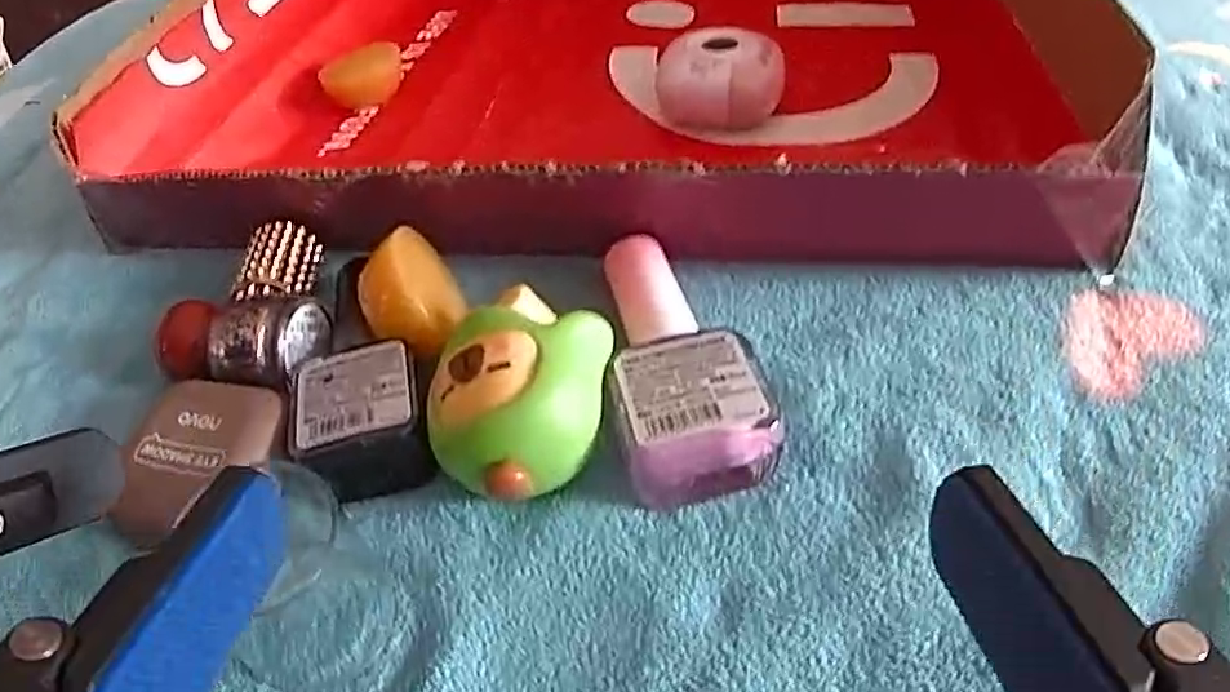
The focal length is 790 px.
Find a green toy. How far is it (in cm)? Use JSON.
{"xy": [519, 385], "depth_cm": 16.0}
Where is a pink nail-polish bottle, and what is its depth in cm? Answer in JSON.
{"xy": [685, 385], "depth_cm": 17.0}
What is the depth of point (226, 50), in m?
0.339
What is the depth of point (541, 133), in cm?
29.0
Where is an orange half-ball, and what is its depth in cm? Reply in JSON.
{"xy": [363, 71], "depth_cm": 32.4}
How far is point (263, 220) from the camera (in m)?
0.245
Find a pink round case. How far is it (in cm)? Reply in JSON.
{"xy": [718, 76], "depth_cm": 26.5}
